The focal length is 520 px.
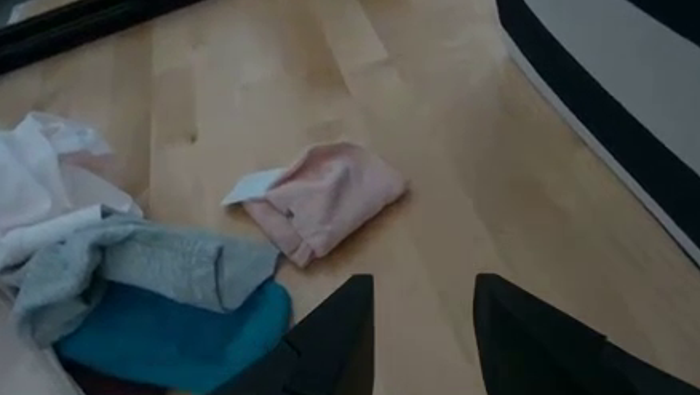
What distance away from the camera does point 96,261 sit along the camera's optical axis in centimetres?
27.1

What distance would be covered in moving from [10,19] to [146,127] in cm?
37.8

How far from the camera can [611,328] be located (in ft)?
0.843

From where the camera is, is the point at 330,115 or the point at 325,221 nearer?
the point at 325,221

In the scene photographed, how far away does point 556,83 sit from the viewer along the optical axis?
12.58 inches

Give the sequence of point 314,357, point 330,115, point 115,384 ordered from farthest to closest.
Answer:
point 330,115
point 115,384
point 314,357

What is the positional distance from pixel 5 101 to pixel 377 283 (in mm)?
493

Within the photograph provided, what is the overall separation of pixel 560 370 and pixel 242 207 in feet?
1.081

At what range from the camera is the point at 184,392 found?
285mm

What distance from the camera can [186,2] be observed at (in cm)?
60.7

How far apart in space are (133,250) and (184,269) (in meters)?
0.030

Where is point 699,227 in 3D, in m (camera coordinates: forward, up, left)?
(0.230, -0.014, -0.162)

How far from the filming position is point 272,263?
329 mm

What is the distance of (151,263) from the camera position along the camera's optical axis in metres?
0.271

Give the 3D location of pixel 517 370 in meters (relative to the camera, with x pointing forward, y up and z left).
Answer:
(0.079, -0.027, -0.026)

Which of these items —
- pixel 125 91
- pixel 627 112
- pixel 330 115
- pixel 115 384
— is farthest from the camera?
pixel 125 91

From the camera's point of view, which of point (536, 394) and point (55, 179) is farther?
point (55, 179)

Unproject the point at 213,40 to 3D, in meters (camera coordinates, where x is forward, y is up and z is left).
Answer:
(0.542, 0.161, 0.140)

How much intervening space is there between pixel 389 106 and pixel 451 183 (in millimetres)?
96

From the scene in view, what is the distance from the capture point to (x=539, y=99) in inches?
14.64

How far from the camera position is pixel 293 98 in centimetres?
44.5

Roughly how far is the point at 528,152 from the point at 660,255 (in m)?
0.105

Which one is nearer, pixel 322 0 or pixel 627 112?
pixel 627 112
